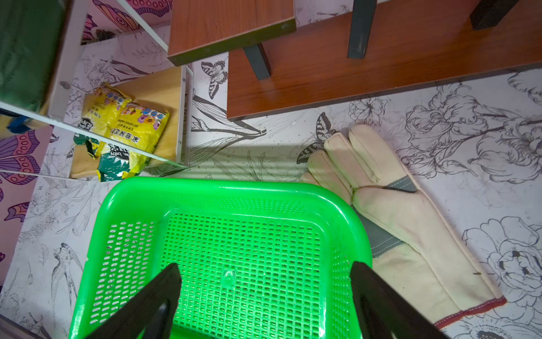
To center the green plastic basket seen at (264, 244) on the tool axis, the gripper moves 0.5 centimetres to the left and 15.0 centimetres down.
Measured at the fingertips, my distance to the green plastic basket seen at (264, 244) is 21.6 centimetres.
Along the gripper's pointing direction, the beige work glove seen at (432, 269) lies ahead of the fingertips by 9.2 centimetres.
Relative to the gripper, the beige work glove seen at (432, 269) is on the right.
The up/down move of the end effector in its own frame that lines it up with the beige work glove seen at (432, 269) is 11.7 centimetres down.
